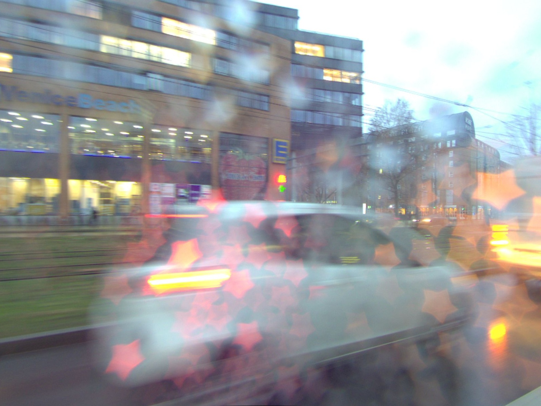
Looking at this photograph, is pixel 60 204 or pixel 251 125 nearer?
pixel 251 125

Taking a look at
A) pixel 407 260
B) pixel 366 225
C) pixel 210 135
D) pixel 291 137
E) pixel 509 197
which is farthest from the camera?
pixel 291 137

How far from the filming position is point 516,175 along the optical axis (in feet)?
21.0

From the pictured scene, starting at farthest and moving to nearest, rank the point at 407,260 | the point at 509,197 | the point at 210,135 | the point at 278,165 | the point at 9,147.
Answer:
the point at 278,165, the point at 210,135, the point at 9,147, the point at 509,197, the point at 407,260

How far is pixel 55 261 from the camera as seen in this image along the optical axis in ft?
30.3

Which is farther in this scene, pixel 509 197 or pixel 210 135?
pixel 210 135

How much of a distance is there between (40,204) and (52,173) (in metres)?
3.10

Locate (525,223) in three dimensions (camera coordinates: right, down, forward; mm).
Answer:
(4702, 367, 6260)

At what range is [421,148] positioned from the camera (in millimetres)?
52345

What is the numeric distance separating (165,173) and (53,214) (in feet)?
36.8

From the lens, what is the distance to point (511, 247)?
6.40m

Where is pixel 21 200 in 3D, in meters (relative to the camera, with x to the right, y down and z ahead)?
(-23.75, -0.27, 31.13)

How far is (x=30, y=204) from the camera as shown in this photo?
31.4 m

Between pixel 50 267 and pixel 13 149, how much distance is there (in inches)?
1184

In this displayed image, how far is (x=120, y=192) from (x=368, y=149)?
24.8 metres

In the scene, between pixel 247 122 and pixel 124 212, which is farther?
pixel 124 212

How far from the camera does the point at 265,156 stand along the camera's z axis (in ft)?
140

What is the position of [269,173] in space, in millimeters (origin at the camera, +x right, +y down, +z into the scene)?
(-76, -3675, 42628)

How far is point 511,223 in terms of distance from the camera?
6427mm

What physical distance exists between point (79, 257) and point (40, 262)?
1102mm

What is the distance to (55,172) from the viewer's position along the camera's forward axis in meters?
32.2

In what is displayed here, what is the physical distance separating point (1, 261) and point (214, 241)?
1014cm

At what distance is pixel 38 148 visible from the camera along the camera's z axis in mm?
31687
